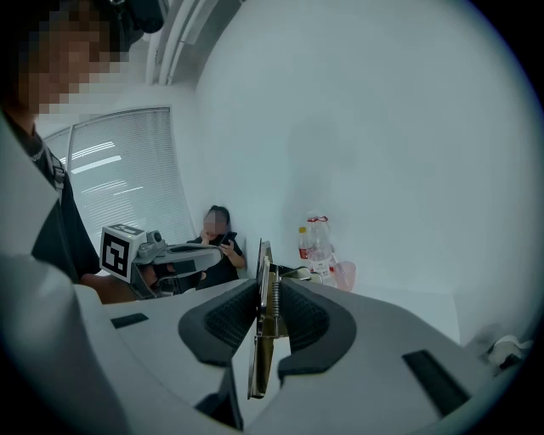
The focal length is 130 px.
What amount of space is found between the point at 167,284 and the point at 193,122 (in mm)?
1433

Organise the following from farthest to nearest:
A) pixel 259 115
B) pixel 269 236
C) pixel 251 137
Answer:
pixel 269 236 → pixel 251 137 → pixel 259 115

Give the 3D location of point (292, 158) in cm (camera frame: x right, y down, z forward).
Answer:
(8.0, -21.7, 45.3)

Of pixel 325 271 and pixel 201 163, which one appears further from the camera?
pixel 201 163

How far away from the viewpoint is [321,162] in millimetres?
389

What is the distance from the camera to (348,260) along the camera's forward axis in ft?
1.382

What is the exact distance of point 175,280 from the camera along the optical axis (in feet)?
0.587

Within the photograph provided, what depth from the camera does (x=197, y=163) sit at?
3.432 feet

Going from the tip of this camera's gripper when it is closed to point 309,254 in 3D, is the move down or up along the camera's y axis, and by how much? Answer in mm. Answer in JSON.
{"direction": "down", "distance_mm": 91}

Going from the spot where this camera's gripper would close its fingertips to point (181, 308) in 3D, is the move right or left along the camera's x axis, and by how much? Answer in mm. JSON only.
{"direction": "left", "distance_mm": 41}

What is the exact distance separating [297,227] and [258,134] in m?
0.446

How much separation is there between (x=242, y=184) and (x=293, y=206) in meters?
0.340

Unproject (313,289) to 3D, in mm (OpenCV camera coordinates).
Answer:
(29, 51, 80)

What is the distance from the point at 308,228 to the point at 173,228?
1.124 metres

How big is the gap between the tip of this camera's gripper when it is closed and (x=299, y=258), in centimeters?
51.3

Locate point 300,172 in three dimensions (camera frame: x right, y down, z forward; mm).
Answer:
(106, -160, 452)

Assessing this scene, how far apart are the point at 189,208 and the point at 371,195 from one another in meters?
1.260

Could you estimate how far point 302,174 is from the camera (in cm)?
45.0

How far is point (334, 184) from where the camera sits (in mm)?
384

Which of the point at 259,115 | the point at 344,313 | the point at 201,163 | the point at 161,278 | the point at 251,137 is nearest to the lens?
the point at 344,313

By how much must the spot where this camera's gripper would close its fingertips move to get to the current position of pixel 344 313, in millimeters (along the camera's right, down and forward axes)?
(43, -5, -57)

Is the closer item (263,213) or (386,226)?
(386,226)

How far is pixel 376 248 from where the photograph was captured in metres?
0.340

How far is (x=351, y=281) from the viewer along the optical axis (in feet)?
1.274

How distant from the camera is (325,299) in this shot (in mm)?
64

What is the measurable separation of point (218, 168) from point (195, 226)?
587 mm

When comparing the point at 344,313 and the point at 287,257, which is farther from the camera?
the point at 287,257
